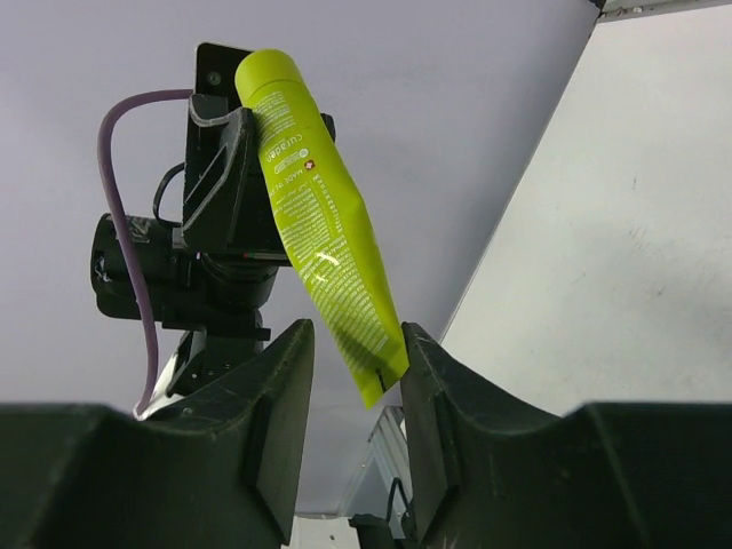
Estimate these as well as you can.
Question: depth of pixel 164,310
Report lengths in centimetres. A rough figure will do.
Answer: 31cm

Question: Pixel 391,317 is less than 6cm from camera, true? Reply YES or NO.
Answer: NO

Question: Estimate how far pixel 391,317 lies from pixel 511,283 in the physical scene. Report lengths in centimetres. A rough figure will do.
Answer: 55cm

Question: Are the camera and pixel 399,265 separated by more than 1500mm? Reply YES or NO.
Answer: NO

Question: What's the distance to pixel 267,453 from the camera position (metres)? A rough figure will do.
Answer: 0.08m

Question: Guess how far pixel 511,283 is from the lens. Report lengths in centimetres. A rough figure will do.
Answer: 64cm

